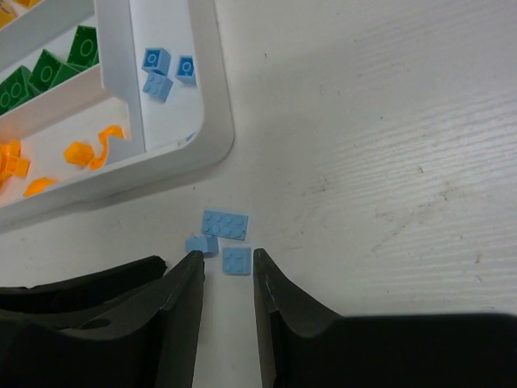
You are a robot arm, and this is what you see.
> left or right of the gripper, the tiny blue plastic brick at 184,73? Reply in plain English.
Compared with the jaws, the tiny blue plastic brick at 184,73 is off to the left.
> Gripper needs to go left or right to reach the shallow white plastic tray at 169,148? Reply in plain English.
In the photo, the shallow white plastic tray is found to the left of the gripper.
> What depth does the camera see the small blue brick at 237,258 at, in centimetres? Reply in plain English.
Relative to the camera, the small blue brick at 237,258 sits at a depth of 21.2 cm.
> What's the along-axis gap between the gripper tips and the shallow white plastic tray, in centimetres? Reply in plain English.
Projected onto the approach axis, the distance from the fingertips to the shallow white plastic tray comes to 7.4 cm.
